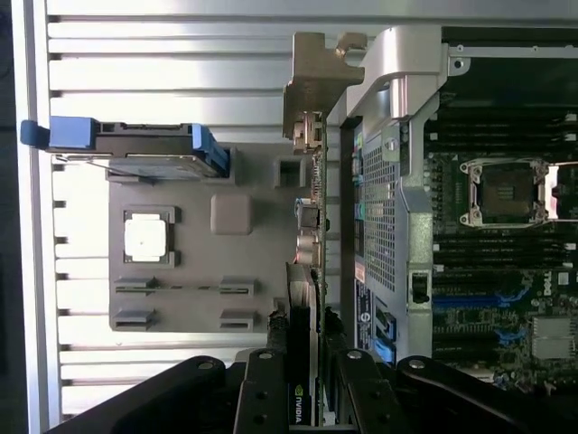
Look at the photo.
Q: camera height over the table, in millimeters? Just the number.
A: 394
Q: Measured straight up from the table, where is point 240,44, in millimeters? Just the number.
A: 0
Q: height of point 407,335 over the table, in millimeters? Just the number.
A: 164
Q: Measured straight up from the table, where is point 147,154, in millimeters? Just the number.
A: 156
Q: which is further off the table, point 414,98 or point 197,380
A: point 197,380
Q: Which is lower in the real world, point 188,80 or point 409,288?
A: point 188,80
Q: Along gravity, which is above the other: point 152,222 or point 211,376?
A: point 211,376
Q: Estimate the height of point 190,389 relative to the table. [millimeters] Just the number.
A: 305
